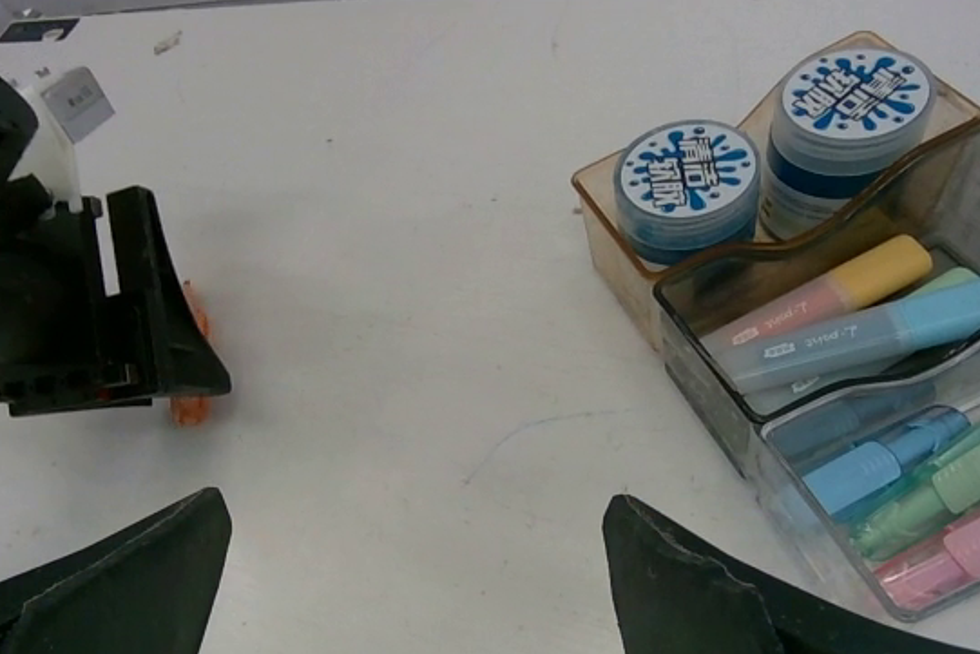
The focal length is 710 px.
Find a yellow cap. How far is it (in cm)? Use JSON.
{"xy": [897, 263], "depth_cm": 32.6}
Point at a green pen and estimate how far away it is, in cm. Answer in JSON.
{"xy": [964, 475], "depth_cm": 27.7}
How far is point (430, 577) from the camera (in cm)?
34.1
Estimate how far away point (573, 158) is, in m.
0.443
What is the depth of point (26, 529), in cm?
42.6
